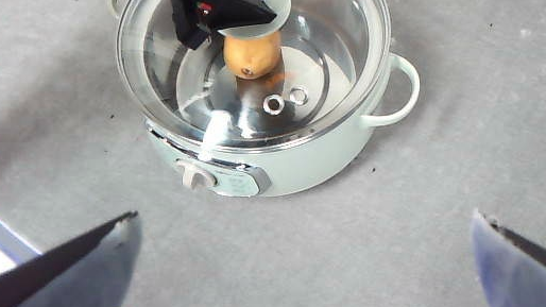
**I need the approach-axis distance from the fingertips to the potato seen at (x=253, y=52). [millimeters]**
About 324 mm along the axis.

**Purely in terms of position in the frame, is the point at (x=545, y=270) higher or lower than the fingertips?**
The point at (x=545, y=270) is lower in the frame.

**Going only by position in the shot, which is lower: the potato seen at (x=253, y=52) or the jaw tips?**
The jaw tips are lower in the shot.

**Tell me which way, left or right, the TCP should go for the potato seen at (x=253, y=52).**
Left, judging by the image.

